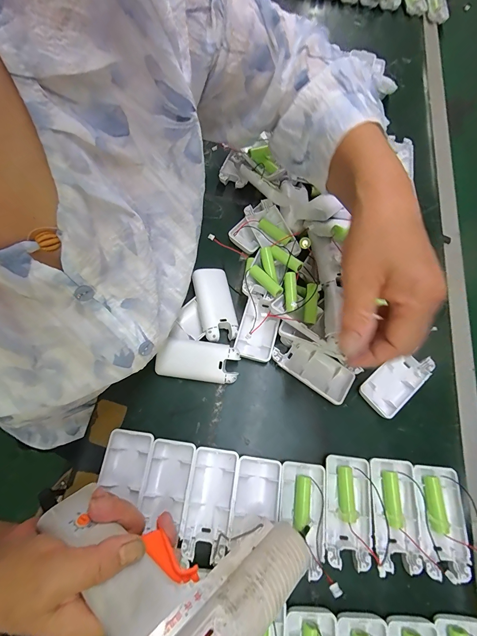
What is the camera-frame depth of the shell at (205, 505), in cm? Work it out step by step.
Edges: (213, 448), (193, 562)
Real size across the line of sight ≈ 11.5 cm
Size in pixels = √((213 - 193)² + (562 - 448)²) = 116 px
Focal length ≈ 290 px
Distance from the camera = focal length × real size / size in pixels = 290 × 11.5 / 116 = 28.8 cm
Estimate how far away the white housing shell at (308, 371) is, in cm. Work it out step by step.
Edges: (274, 348), (345, 397)
Real size across the line of sight ≈ 10.4 cm
Size in pixels = √((345 - 274)² + (397 - 348)²) = 86 px
Distance from the camera = focal length × real size / size in pixels = 290 × 10.4 / 86 = 35.1 cm
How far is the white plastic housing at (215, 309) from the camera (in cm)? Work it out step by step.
Edges: (199, 269), (217, 342)
Real size across the line of sight ≈ 9.5 cm
Size in pixels = √((217 - 199)² + (342 - 269)²) = 75 px
Distance from the camera = focal length × real size / size in pixels = 290 × 9.5 / 75 = 36.7 cm
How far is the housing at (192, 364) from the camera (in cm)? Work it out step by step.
Edges: (155, 361), (237, 372)
Real size across the line of sight ≈ 9.6 cm
Size in pixels = √((237 - 155)² + (372 - 361)²) = 83 px
Distance from the camera = focal length × real size / size in pixels = 290 × 9.6 / 83 = 33.5 cm
